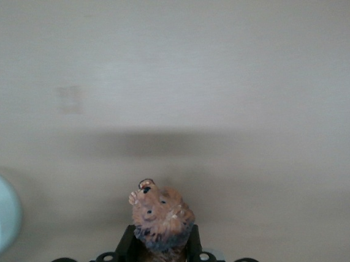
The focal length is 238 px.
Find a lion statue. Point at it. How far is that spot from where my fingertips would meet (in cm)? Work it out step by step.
Where the fingertips would meet: at (161, 239), depth ≈ 16.4 cm
Lion statue: at (161, 218), depth ≈ 12.4 cm
Ahead = object depth - fingertip depth = 12.4 - 16.4 = -4.0 cm
Right of the fingertips ≈ 0.2 cm
Down from the fingertips ≈ -2.6 cm
Distance = √(ahead² + right² + down²) = √((-4.0)² + 0.2² + (-2.6)²) = 4.8 cm
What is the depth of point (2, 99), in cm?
24.2
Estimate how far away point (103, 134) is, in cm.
25.5
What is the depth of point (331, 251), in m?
0.30
